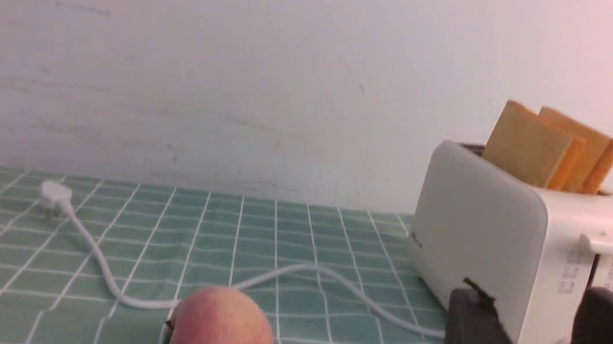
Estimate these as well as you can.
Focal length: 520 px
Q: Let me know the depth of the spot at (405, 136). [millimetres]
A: Around 787 millimetres.
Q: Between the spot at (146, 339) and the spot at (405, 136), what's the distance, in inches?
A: Around 19.7 inches, point to point.
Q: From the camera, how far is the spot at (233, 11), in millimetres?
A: About 700 millimetres from the camera.
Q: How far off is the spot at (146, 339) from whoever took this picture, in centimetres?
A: The camera is 41.2 centimetres from the spot at (146, 339).
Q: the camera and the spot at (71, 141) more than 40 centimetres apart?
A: yes
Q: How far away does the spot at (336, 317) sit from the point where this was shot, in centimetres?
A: Depth: 50.3 centimetres.
